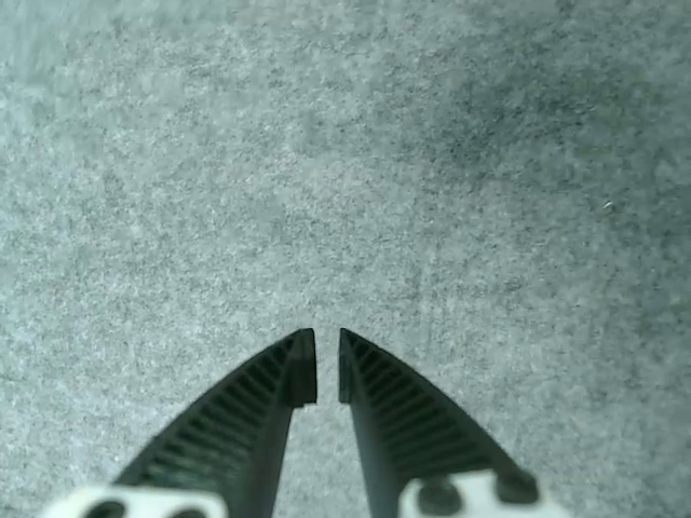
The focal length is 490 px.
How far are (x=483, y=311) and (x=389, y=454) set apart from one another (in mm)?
149

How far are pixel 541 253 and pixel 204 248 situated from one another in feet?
0.514

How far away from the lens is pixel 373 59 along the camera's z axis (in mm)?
211

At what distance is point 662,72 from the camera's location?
197 mm

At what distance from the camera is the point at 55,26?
22.8 centimetres

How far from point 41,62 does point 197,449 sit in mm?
226

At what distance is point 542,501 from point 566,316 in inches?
6.45

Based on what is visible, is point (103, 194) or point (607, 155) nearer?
point (607, 155)

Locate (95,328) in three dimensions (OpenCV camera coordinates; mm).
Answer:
(-129, 35, 253)

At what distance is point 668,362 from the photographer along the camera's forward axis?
8.60 inches

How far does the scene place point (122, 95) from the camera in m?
0.229

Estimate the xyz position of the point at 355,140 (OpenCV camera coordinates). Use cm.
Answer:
(0.5, -5.4, 21.8)

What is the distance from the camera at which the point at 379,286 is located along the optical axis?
9.00 inches

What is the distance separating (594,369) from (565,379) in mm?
13

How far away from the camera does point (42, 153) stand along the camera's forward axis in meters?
0.240

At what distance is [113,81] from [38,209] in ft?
0.250

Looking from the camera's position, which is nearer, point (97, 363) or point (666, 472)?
point (666, 472)

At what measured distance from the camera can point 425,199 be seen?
0.218 m

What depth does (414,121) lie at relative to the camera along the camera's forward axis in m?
0.213

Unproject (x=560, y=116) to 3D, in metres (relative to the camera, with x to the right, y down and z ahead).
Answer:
(0.091, -0.061, 0.205)
